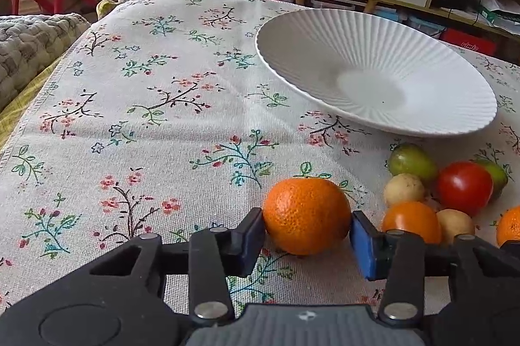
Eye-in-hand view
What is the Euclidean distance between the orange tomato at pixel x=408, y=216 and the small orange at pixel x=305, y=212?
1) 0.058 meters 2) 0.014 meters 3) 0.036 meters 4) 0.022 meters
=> 1)
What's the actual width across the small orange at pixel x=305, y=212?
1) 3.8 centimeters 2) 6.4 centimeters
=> 1)
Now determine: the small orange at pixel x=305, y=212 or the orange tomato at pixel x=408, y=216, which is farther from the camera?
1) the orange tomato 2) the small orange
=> 1)
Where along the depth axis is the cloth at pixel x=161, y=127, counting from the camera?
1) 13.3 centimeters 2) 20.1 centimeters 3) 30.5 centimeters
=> 2)
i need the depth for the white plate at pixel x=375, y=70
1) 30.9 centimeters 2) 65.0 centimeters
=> 1)
